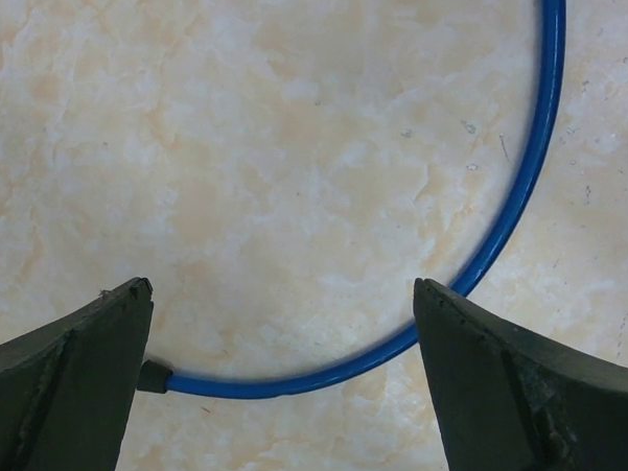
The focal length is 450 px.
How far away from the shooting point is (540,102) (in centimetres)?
27.4

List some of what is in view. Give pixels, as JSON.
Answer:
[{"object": "blue cable", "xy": [499, 233]}]

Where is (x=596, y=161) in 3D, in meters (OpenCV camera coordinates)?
(0.169, -0.045, 0.282)

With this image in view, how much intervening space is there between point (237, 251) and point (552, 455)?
27.8 cm

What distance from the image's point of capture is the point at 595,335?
0.977 feet

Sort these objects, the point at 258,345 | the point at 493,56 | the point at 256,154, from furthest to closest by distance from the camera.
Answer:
the point at 258,345 > the point at 256,154 > the point at 493,56

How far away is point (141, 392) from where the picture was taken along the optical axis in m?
0.37

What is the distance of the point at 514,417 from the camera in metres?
0.09

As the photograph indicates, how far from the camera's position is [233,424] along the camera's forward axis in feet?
1.18

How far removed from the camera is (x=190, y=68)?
320 millimetres

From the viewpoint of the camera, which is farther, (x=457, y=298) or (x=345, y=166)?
(x=345, y=166)

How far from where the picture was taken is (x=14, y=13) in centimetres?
34.1

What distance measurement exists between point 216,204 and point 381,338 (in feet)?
0.51

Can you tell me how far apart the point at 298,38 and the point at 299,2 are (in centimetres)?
2.3

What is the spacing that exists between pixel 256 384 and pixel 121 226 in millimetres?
165

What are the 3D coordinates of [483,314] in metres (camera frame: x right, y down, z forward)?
(0.041, 0.019, 0.114)

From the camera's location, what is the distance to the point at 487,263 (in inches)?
11.61

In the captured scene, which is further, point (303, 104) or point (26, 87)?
point (26, 87)
